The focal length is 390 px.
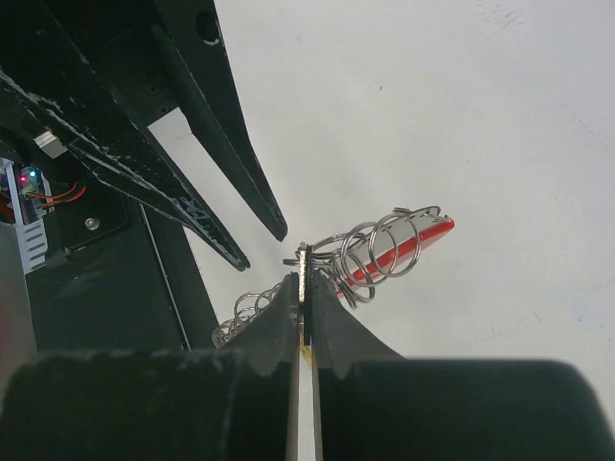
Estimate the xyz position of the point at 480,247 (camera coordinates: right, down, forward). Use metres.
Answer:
(0.170, 0.017, 0.380)

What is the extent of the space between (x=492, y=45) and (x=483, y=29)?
29mm

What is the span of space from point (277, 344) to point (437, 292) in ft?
1.027

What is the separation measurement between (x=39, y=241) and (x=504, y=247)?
0.475 meters

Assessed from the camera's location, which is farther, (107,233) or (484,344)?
(107,233)

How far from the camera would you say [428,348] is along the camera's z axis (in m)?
0.345

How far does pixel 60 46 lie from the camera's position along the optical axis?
102mm

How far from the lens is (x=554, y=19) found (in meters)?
0.493

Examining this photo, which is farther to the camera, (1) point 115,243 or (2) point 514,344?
(1) point 115,243

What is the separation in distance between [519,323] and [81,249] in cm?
43.3

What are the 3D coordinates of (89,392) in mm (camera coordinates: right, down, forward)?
(-18, 13, 31)

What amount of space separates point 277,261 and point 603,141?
0.375 m

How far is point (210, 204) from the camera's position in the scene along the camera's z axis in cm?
41.7

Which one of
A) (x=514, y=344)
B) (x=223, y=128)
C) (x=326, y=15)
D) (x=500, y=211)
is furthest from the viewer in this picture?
(x=326, y=15)

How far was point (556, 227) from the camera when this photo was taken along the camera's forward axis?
0.384 meters

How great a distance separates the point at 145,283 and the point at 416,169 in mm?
302

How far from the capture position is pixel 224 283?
1.250 feet

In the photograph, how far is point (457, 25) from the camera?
1.638 ft

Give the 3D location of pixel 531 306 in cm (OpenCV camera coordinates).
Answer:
(20.7, 7.0, 35.5)

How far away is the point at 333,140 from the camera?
0.439 meters

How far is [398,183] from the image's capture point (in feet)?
1.355

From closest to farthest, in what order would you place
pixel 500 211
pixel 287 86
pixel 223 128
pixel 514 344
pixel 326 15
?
1. pixel 223 128
2. pixel 514 344
3. pixel 500 211
4. pixel 287 86
5. pixel 326 15

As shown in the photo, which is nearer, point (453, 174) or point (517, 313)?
point (517, 313)
